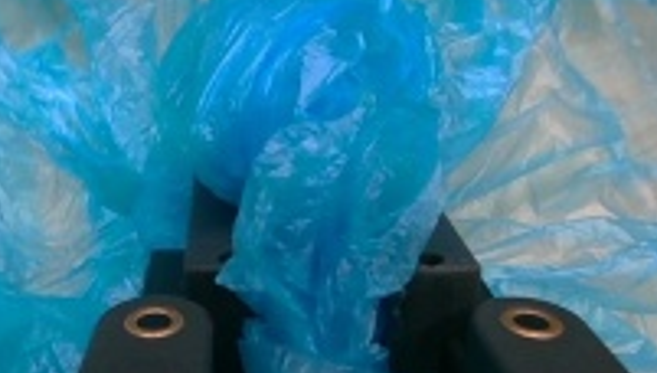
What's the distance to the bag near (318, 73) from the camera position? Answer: approx. 9.4 cm
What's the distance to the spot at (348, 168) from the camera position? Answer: approx. 8.8 cm
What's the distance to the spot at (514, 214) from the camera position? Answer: approx. 15.3 cm
